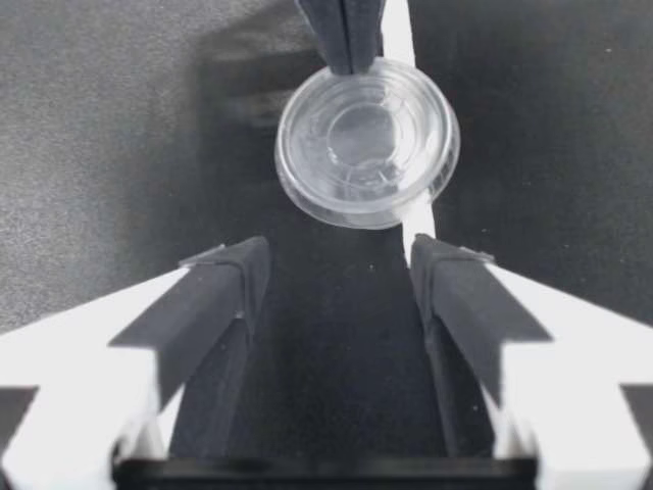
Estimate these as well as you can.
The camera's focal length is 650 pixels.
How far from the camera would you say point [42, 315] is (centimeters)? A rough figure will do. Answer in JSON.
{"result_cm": 20}

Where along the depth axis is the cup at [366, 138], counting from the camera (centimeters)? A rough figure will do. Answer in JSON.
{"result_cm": 18}

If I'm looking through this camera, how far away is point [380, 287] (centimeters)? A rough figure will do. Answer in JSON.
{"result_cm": 19}

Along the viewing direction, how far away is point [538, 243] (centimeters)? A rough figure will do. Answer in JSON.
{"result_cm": 18}

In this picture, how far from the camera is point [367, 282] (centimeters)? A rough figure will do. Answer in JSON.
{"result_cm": 19}

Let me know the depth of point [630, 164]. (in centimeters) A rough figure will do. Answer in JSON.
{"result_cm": 19}

